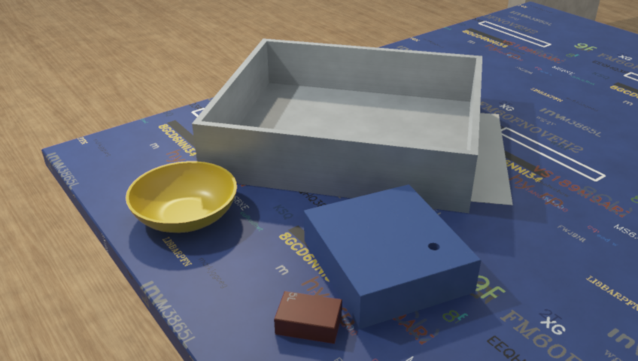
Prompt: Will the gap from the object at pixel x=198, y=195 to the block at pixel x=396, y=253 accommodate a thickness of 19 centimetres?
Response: No

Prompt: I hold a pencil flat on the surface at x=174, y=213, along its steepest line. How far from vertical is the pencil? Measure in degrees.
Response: Around 90 degrees

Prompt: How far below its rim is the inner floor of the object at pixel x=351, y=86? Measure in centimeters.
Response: Around 7 centimetres

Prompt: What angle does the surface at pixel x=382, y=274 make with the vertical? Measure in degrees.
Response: Around 90 degrees

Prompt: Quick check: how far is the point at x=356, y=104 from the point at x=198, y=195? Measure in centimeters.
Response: Around 32 centimetres

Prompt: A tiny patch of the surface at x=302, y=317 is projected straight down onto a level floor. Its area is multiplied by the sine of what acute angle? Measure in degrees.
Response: Around 90 degrees

